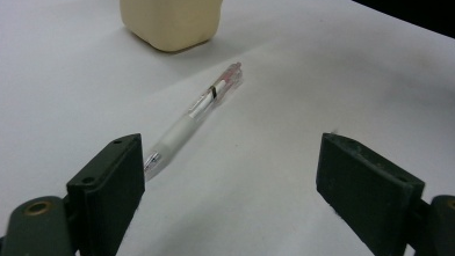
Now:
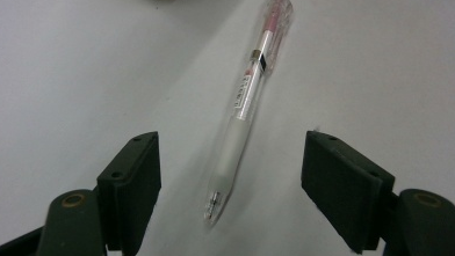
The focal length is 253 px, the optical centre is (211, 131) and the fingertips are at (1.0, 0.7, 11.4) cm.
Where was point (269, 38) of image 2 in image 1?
[223, 84]
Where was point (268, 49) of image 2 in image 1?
[220, 89]
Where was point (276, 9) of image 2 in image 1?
[231, 71]
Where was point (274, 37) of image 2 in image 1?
[227, 85]
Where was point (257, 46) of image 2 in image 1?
[213, 84]
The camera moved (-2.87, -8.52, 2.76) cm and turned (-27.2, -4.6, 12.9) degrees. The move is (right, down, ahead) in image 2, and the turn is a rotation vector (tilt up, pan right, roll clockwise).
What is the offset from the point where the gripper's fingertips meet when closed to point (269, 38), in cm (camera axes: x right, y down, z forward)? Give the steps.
In image 1: (223, 84)
Lens distortion: small
With the camera's turn undone = (223, 84) rotated by (27.2, 4.6, -12.9) degrees = (220, -69)
Parallax in y = -69 - 38 = -107 px
Pixels from centre = -69 - 131 = -200 px
Depth = (focal length * move down - pixels from centre * move ahead) / parallax = (253 * (-8.52) - (-200) * 2.76) / (-107) = (-2155.56 - (-552)) / (-107) = -1603.56 / (-107) = 15.0 cm
Right of the camera = (x - centre x) * depth / focal length = (269 - 211) * 15.0 / 253 = 3.4 cm
Down from the camera = (y - centre y) * depth / focal length = (38 - 131) * 15.0 / 253 = -5.5 cm
From the fingertips = (right, down, depth) - fingertips = (3.4, -5.5, 15.0) - (1.0, 0.7, 11.4) = (2.4, -6.2, 3.6) cm
Would the fingertips close on that exact spot? no
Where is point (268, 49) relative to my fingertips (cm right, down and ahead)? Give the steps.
In image 1: (220, 89)
Lens distortion: small
With the camera's turn undone = (220, 89) rotated by (27.2, 4.6, -12.9) degrees = (217, -61)
Parallax in y = -61 - 49 = -110 px
Pixels from centre = -61 - 131 = -192 px
Depth = (focal length * move down - pixels from centre * move ahead) / parallax = (253 * (-8.52) - (-192) * 2.76) / (-110) = (-2155.56 - (-529.92)) / (-110) = -1625.64 / (-110) = 14.8 cm
Right of the camera = (x - centre x) * depth / focal length = (268 - 211) * 14.8 / 253 = 3.3 cm
Down from the camera = (y - centre y) * depth / focal length = (49 - 131) * 14.8 / 253 = -4.8 cm
From the fingertips = (right, down, depth) - fingertips = (3.3, -4.8, 14.8) - (1.0, 0.7, 11.4) = (2.3, -5.5, 3.4) cm
Would the fingertips close on that exact spot? no
